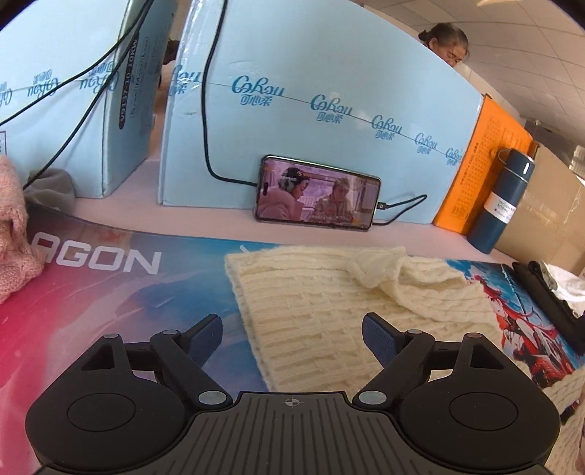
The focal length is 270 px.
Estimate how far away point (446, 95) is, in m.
0.319
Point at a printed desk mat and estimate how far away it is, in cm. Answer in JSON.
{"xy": [91, 292], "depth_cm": 15.5}
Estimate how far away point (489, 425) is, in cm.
3.9
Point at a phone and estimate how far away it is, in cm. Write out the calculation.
Position in the image: (316, 194)
Edge pixels: (313, 224), (321, 164)
Apparent size = √((321 - 313)² + (224 - 164)²) = 61 px
Actual size ≈ 7.4 cm
Distance from the camera = focal length × actual size / apparent size = 270 × 7.4 / 61 = 32.8 cm
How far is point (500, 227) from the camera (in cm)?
43.7
